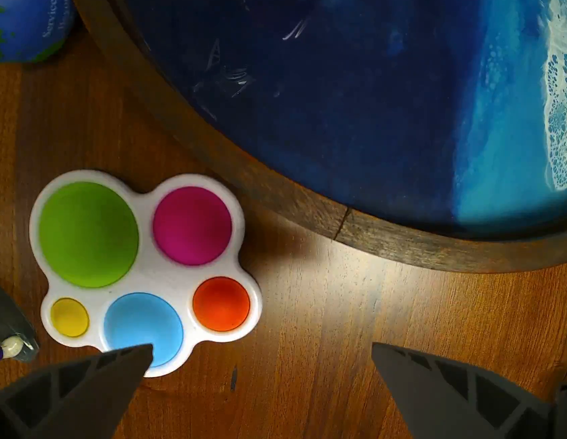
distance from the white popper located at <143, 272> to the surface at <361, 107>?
approx. 147 millimetres
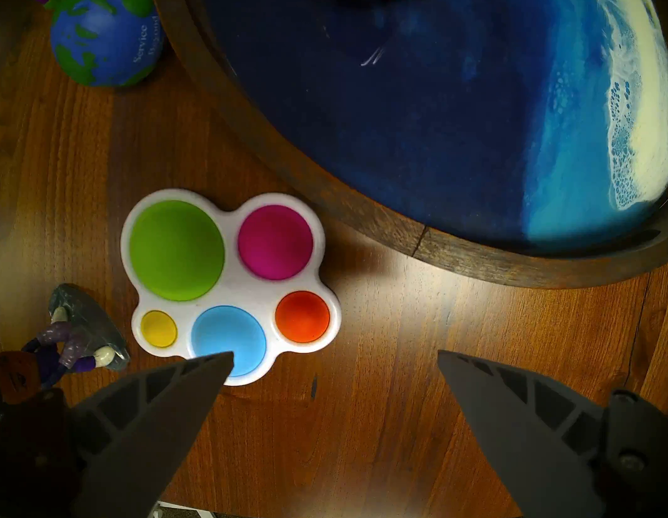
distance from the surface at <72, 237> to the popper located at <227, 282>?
approx. 114 millimetres
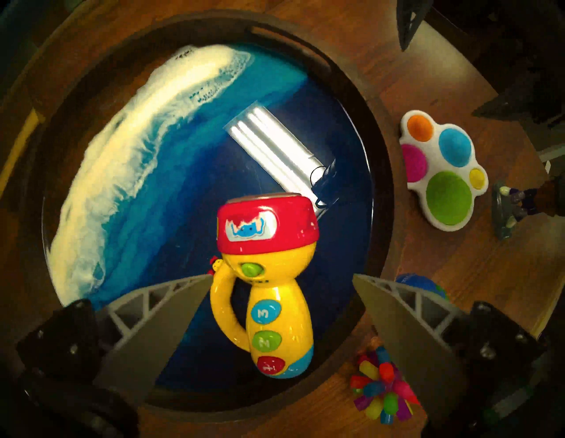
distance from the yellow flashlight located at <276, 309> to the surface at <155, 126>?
approx. 224 millimetres
